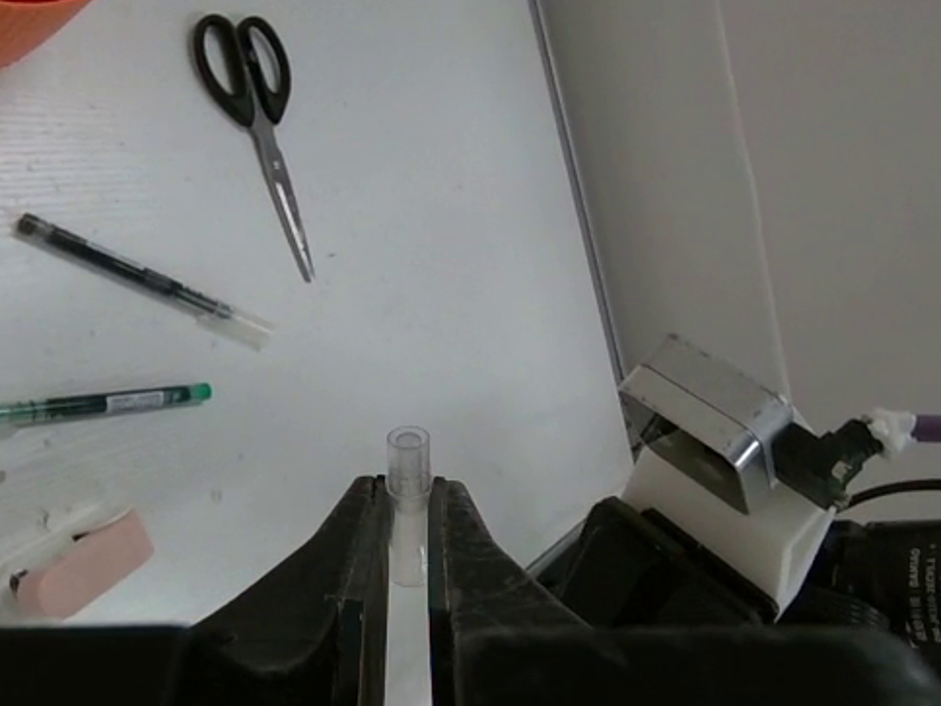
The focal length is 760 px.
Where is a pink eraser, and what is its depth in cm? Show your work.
Position in the image: (61, 588)
Edge pixels: (22, 611), (144, 532)
Apparent size = sqrt((144 - 22)^2 + (611 - 532)^2) = 145 px
True size ≈ 5.8 cm
Depth = focal length * true size / apparent size = 760 * 5.8 / 145 = 30.4 cm
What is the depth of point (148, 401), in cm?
37.5
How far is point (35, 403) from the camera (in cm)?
33.5
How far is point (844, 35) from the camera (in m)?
0.628
